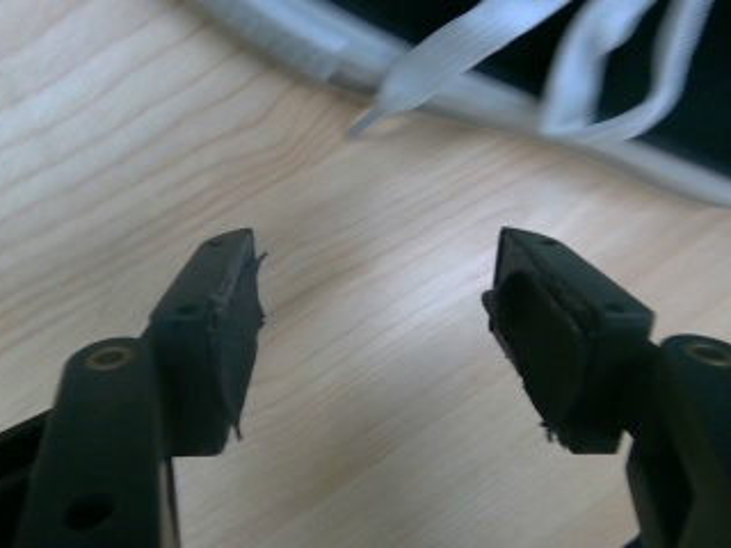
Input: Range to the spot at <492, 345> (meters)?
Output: ~0.167m.
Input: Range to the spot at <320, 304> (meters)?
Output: ~0.152m.
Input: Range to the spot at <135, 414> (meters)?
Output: ~0.061m.
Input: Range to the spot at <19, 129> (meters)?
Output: ~0.129m.
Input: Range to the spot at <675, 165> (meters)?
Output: ~0.168m.
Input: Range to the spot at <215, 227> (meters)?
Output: ~0.143m.
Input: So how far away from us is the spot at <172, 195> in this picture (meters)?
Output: ~0.140m.
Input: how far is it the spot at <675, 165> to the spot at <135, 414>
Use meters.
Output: ~0.178m.
